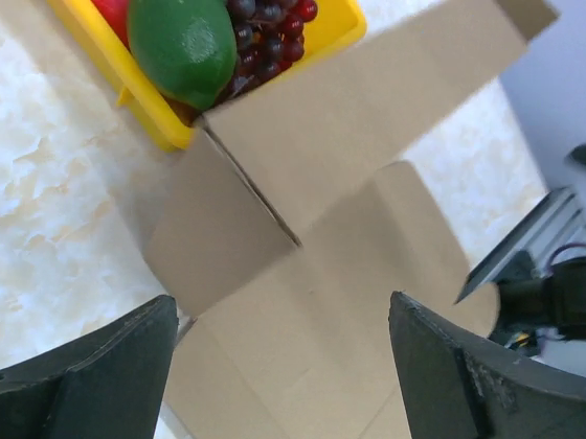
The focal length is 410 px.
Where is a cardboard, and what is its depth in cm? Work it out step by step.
Pixel: (305, 140)
Endpoints: (293, 74), (376, 170)
Apparent size = √((376 − 293)² + (170 − 74)²) = 127 px
Actual size ≈ 6.1 cm
Distance = focal length × actual size ÷ apparent size = 410 × 6.1 ÷ 127 = 19.7 cm
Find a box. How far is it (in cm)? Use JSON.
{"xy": [288, 237], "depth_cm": 17.6}
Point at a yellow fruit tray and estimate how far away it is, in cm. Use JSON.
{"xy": [339, 25], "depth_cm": 40.2}
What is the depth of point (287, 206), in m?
0.17
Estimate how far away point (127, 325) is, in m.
0.11
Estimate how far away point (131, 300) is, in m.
0.30
